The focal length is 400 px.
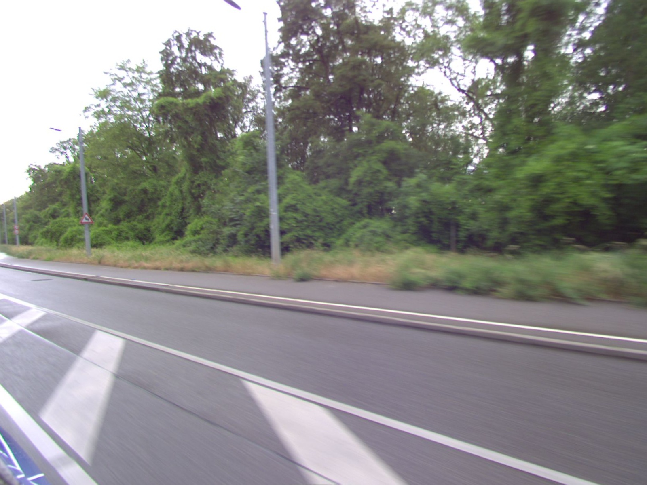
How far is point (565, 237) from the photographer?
1139 centimetres

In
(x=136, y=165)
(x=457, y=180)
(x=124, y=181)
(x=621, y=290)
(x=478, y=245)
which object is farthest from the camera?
(x=124, y=181)

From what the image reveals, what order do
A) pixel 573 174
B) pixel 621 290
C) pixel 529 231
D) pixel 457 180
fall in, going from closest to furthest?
pixel 621 290 < pixel 573 174 < pixel 529 231 < pixel 457 180

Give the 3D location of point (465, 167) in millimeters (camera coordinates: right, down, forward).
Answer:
(5364, -2766, 15278)

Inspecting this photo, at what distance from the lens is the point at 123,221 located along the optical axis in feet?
123

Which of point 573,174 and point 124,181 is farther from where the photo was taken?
point 124,181

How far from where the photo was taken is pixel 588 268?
26.0ft

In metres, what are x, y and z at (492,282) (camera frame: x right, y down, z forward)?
(3.61, 0.83, 8.63)

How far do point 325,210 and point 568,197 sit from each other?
370 inches

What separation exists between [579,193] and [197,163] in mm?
26805

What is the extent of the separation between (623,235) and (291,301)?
366 inches

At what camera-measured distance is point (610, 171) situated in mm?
11171

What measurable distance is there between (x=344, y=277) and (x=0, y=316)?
27.0 feet

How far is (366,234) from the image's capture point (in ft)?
50.3

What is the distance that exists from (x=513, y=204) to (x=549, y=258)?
3.04 m

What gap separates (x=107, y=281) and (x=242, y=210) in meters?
6.04

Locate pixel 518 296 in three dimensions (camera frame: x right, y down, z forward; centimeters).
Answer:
(389, 105, 805)

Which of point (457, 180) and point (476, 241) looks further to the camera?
point (457, 180)

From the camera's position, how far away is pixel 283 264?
1475 centimetres

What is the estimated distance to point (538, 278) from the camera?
7.90 meters

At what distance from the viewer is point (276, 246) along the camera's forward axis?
47.8ft

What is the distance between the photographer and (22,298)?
12115mm
